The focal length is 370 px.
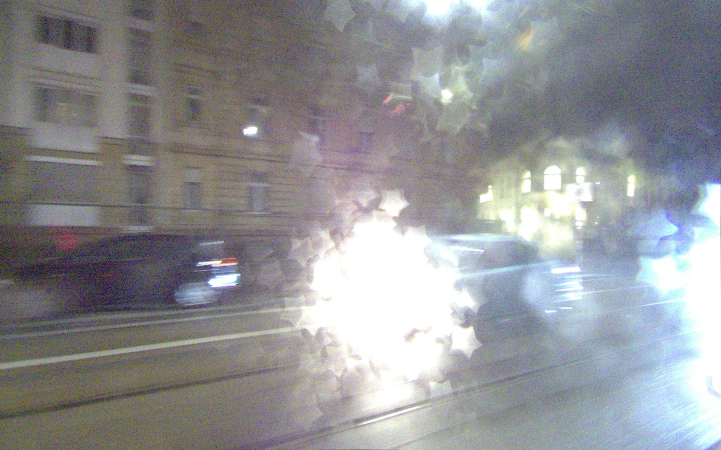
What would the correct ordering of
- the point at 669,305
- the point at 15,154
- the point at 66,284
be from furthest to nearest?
the point at 15,154 → the point at 669,305 → the point at 66,284

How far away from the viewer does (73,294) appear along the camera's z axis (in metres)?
6.38

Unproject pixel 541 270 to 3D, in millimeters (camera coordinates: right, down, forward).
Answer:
(2928, 672, 6068)

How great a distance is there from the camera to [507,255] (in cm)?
594

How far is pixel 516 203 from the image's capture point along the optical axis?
119ft

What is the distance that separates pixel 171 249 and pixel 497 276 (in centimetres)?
590

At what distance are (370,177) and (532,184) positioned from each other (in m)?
10.0

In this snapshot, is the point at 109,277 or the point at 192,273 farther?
the point at 192,273

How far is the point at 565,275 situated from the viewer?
627 cm

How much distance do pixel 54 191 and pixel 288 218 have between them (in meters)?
9.56

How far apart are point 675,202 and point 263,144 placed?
5040cm

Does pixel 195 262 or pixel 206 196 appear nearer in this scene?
pixel 195 262

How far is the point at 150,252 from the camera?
7064mm

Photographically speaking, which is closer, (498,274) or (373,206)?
(498,274)

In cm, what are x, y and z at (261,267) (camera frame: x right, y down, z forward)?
(-348, 131, 1262)

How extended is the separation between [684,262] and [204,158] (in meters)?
25.6

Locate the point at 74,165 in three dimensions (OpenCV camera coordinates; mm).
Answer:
(-11708, -2435, 15017)

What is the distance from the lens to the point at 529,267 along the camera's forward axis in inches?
231

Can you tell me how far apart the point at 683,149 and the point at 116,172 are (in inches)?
1279

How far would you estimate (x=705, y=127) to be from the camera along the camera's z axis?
22.5 m

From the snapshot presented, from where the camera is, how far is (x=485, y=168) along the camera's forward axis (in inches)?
1028

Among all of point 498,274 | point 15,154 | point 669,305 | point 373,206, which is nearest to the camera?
point 498,274

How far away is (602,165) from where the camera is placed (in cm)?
3454
